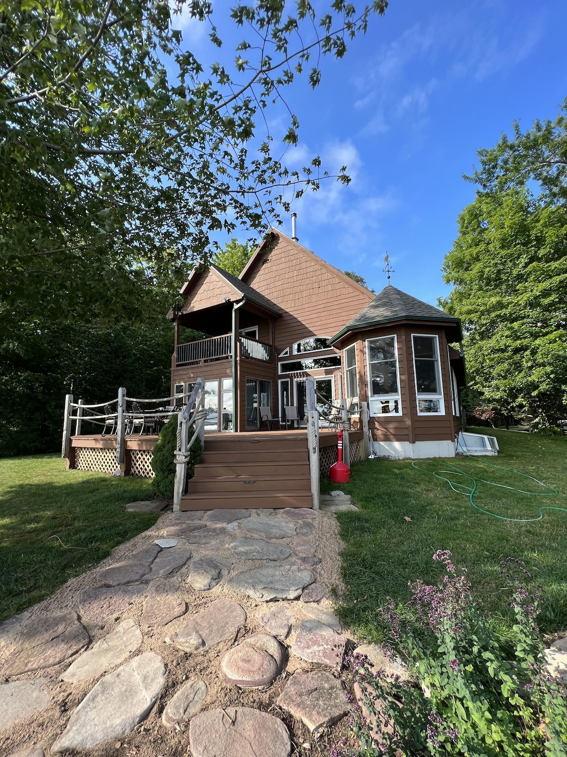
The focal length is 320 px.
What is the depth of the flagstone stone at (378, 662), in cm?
181.8
